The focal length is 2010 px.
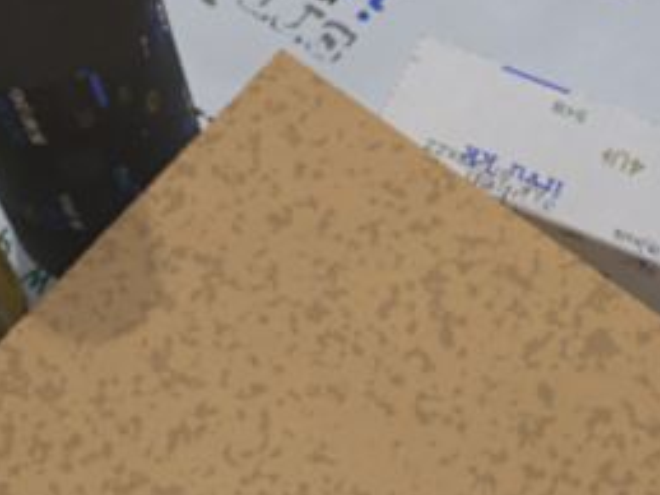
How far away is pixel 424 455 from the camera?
44.6cm

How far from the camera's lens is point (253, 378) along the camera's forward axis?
1.499 ft

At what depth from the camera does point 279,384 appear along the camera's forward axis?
0.456 m

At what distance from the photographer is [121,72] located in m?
0.475

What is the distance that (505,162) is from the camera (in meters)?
0.522

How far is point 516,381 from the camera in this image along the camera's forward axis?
0.451m

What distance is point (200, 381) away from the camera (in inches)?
18.03
